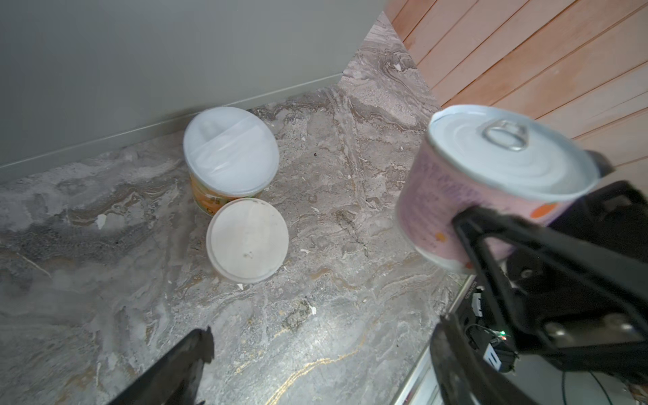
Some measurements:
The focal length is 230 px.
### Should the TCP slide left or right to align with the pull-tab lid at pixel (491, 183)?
right

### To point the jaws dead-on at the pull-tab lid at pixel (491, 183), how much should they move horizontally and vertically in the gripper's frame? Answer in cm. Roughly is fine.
right 8, then up 5

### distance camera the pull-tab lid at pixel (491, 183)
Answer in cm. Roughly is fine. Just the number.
10

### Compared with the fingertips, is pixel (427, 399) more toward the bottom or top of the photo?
bottom

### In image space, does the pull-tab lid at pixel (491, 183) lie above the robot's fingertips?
yes

